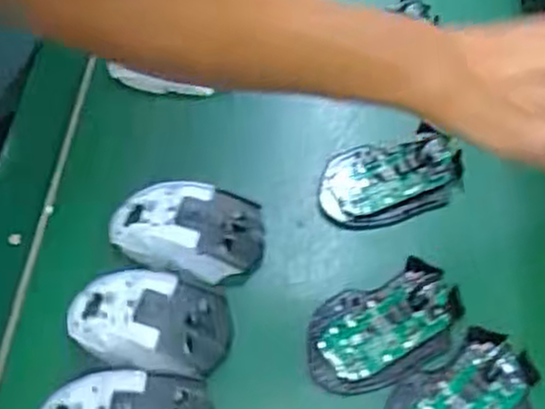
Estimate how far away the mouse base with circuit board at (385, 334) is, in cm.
53.6
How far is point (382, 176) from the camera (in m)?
0.59
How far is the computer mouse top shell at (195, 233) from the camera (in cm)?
56.9
